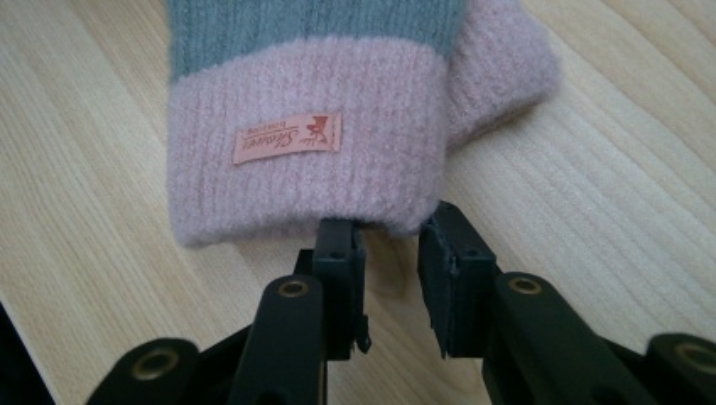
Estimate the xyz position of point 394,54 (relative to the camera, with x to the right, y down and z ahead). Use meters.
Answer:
(0.011, -0.043, 0.104)

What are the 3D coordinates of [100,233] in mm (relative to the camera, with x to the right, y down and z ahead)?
(-93, 11, 132)

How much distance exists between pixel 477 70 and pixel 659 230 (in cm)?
7.5

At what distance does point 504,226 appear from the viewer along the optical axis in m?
0.116

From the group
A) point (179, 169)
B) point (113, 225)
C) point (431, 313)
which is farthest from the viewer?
point (113, 225)

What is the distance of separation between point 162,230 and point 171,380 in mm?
88

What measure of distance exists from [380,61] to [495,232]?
63 mm

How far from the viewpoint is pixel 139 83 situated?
13.8cm

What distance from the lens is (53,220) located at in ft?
0.442

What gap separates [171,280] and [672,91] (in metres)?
0.177

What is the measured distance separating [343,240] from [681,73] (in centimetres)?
12.5

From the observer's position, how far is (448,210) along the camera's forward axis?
92mm

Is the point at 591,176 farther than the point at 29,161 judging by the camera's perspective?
No

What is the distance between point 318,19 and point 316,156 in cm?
4.2

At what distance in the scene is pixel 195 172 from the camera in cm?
10.9

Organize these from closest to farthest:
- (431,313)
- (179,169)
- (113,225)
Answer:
(431,313) → (179,169) → (113,225)

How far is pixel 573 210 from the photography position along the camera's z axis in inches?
4.52

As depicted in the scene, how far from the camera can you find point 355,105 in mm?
103

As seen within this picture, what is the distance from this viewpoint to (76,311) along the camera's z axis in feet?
0.422

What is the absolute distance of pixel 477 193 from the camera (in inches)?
4.67

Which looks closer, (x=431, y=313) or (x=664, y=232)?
(x=431, y=313)

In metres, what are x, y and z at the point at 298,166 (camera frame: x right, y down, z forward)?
(-0.016, -0.010, 0.102)
